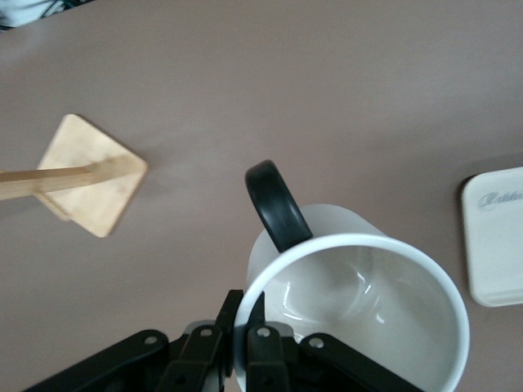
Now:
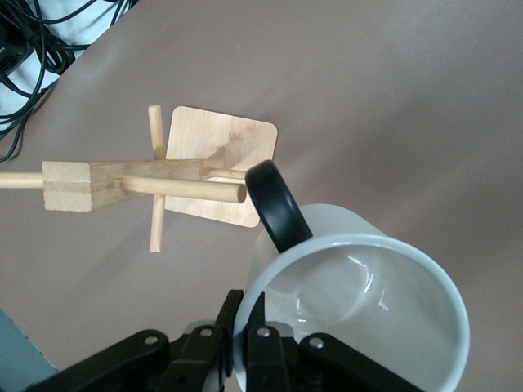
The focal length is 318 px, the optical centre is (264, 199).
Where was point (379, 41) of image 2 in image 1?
[254, 129]
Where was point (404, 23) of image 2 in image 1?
[280, 123]
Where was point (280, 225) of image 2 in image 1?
moved
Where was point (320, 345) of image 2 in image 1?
on the gripper
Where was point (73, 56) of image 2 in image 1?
out of view
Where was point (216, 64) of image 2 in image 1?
[115, 91]
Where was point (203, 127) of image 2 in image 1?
[85, 140]
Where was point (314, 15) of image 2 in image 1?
[209, 84]
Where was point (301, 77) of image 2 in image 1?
[182, 132]
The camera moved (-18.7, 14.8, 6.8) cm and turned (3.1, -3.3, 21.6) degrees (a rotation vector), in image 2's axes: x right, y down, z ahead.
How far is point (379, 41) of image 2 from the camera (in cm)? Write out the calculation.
Match in image 1: (254, 129)
Lens distortion: small
Corrected for the turn = (254, 129) rotated by (-3.1, 3.3, -21.6) degrees = (250, 152)
Disparity in x = 250 - 379 = -129 px
Pixels from centre = 250 - 264 = -14 px
Depth = (focal length * move right - pixels from centre * move ahead) / disparity = (318 * (-18.7) - (-14) * 6.8) / (-129) = (-5946.6 - (-95.2)) / (-129) = -5851.4 / (-129) = 45.4 cm
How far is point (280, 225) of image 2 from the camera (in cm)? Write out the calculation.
Match in image 1: it moved, so can't triangulate
Depth by eye ~ 12.5 cm
